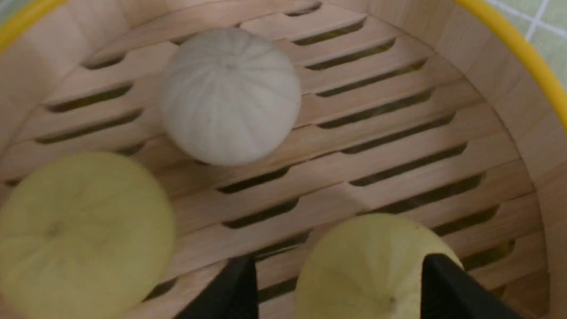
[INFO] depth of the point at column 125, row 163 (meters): 0.17
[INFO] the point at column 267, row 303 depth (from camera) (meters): 0.18
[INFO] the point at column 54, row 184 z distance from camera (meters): 0.16
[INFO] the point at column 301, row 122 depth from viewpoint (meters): 0.20
